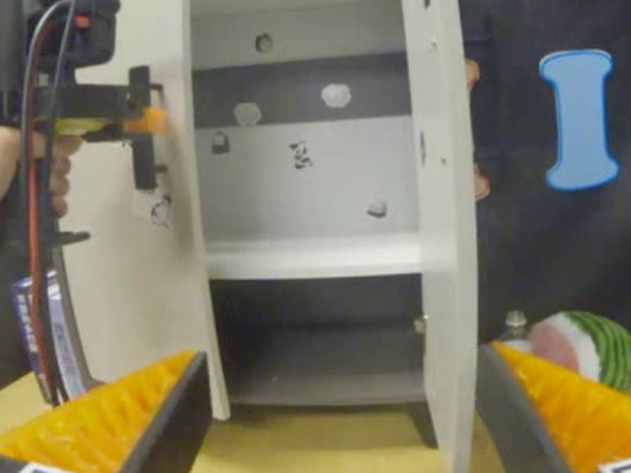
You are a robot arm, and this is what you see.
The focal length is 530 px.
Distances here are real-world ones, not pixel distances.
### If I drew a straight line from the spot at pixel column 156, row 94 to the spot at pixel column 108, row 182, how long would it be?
Straight line: 5.7 in.

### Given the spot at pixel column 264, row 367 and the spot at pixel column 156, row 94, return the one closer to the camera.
The spot at pixel column 156, row 94, by the look of it.

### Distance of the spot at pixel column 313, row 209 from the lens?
38.3 in.

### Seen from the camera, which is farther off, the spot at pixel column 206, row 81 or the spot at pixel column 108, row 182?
The spot at pixel column 206, row 81, it's more distant.

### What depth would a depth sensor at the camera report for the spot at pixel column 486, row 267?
The camera is 41.8 in from the spot at pixel column 486, row 267.

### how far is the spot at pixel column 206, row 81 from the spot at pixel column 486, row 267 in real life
Around 28.3 in, point to point.

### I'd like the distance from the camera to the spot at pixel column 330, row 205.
That's 38.0 in.

